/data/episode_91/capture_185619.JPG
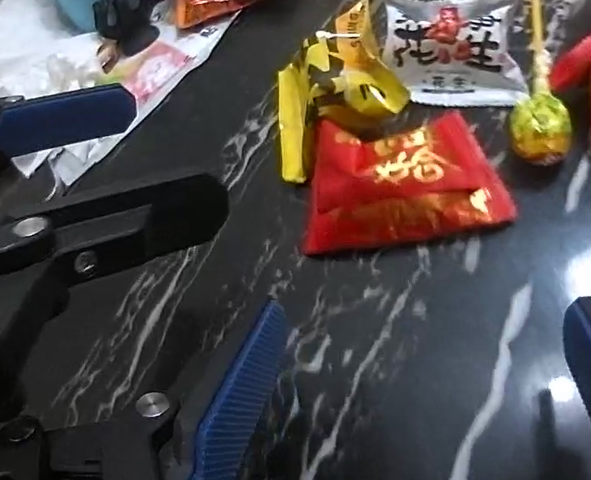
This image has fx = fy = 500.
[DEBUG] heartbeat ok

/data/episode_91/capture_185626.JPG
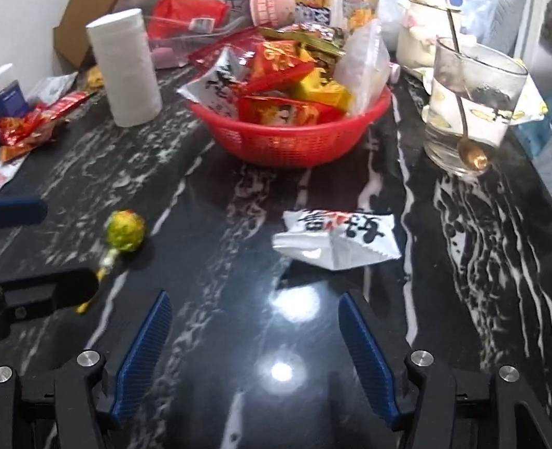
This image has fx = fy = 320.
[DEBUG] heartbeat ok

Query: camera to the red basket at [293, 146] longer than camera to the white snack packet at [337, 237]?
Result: Yes.
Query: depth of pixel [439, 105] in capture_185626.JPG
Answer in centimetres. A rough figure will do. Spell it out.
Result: Twenty-three centimetres.
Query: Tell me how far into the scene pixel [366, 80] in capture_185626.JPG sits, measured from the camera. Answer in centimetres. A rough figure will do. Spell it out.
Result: Twenty-one centimetres.
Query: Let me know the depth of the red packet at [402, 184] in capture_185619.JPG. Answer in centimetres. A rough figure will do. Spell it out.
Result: Seventeen centimetres.
